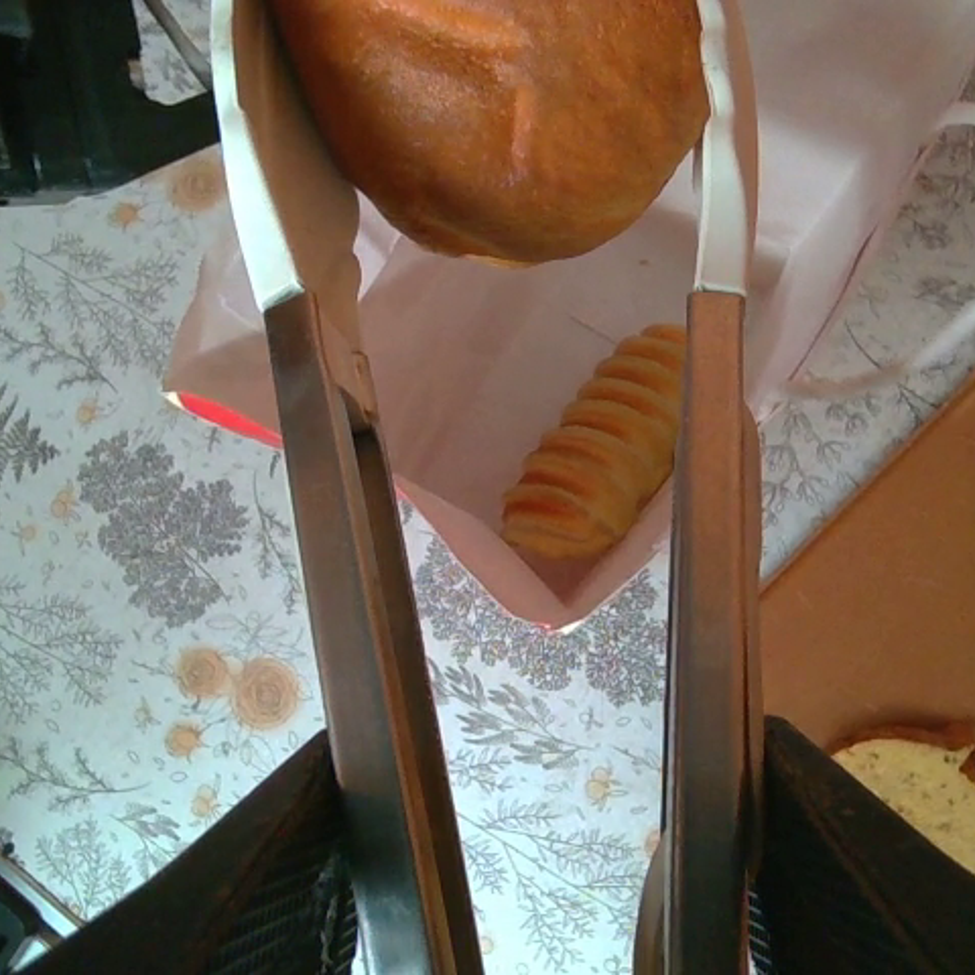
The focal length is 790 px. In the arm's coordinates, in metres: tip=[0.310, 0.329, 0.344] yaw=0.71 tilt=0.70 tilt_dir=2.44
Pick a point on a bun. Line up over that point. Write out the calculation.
Bun: at (478, 84)
Going straight down, the gripper lands at: (630, 692)
Error right in the picture ~ -0.009 m
Error up in the picture ~ 0.094 m
Picture right, in the arm's axes = (cos(yaw), sin(yaw)) = (cos(0.71), sin(0.71)) = (0.758, 0.652)
Picture up, in the arm's axes = (-sin(yaw), cos(yaw)) = (-0.652, 0.758)
Move = error right * picture right + error up * picture up = -0.009 * (0.758, 0.652) + 0.094 * (-0.652, 0.758) = (-0.068, 0.065) m
New position = tip + move = (0.310, 0.329) + (-0.068, 0.065) = (0.242, 0.394) m
Distance to move = sqrt((-0.068)**2 + 0.065**2) = 0.094 m
Lined up to begin with (within 0.02 m)? 0.094 >= 0.02, so no
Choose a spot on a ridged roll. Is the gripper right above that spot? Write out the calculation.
Ridged roll: at (592, 451)
Going straight down, the gripper lands at: (630, 692)
Error right in the picture ~ -0.013 m
Error up in the picture ~ 0.114 m
Picture right, in the arm's axes = (cos(yaw), sin(yaw)) = (cos(0.71), sin(0.71)) = (0.758, 0.652)
Picture up, in the arm's axes = (-sin(yaw), cos(yaw)) = (-0.652, 0.758)
Move = error right * picture right + error up * picture up = -0.013 * (0.758, 0.652) + 0.114 * (-0.652, 0.758) = (-0.084, 0.078) m
New position = tip + move = (0.310, 0.329) + (-0.084, 0.078) = (0.226, 0.407) m
Distance to move = sqrt((-0.084)**2 + 0.078**2) = 0.115 m
Lined up (within 0.02 m)? 0.115 >= 0.02, so no
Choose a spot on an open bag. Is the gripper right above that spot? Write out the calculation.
Open bag: at (460, 376)
Going straight down, the gripper lands at: (630, 692)
Error right in the picture ~ -0.085 m
Error up in the picture ~ 0.169 m
Picture right, in the arm's axes = (cos(yaw), sin(yaw)) = (cos(0.71), sin(0.71)) = (0.758, 0.652)
Picture up, in the arm's axes = (-sin(yaw), cos(yaw)) = (-0.652, 0.758)
Move = error right * picture right + error up * picture up = -0.085 * (0.758, 0.652) + 0.169 * (-0.652, 0.758) = (-0.175, 0.073) m
New position = tip + move = (0.310, 0.329) + (-0.175, 0.073) = (0.135, 0.402) m
Distance to move = sqrt((-0.175)**2 + 0.073**2) = 0.190 m
Lined up (within 0.02 m)? 0.190 >= 0.02, so no
